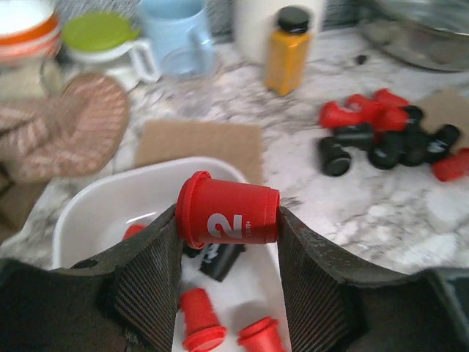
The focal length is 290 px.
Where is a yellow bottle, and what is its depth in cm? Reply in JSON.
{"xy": [289, 43], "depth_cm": 34.7}
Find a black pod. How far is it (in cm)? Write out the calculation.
Position in the image: (220, 257)
Edges: (208, 248), (231, 265)
Apparent size = √((231 − 208)² + (265 − 248)²) = 29 px
Real size ≈ 2.6 cm
Depth = focal length × real size / apparent size = 290 × 2.6 / 29 = 26.0 cm
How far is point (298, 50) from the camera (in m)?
0.359
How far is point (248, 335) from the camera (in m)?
0.216
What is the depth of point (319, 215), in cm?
31.0
